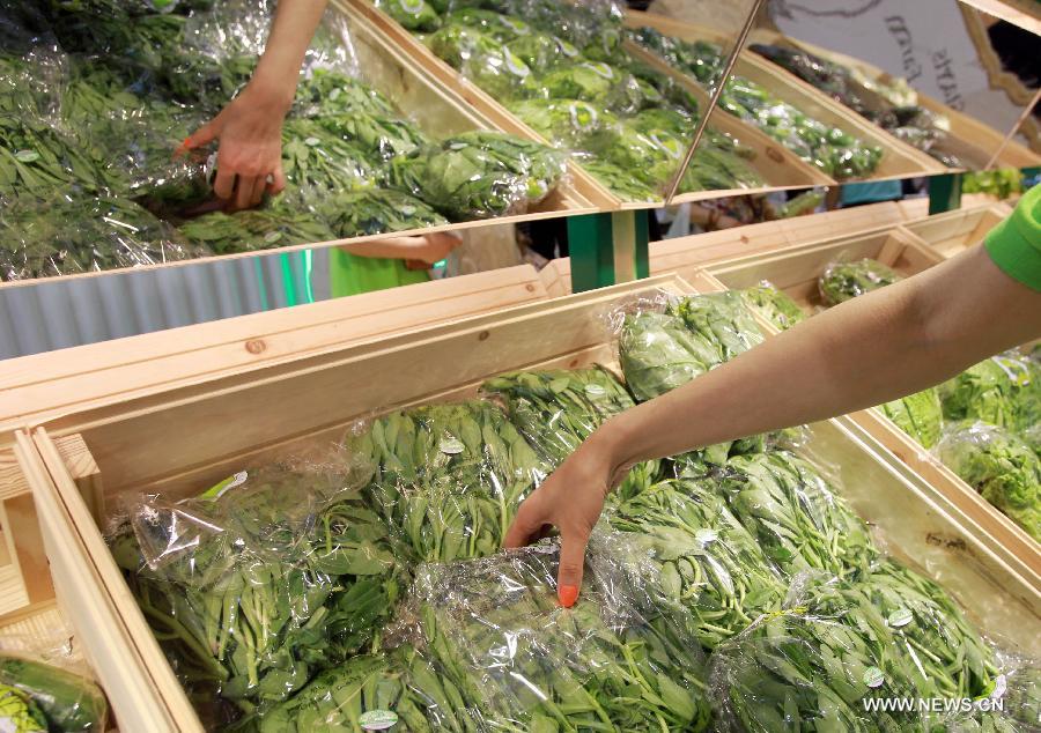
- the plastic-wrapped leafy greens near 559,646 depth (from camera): 28.4 in.
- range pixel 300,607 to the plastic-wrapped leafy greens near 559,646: 8.6 in.
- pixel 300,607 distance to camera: 27.3 in.
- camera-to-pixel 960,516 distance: 40.2 in.
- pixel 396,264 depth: 38.0 in.
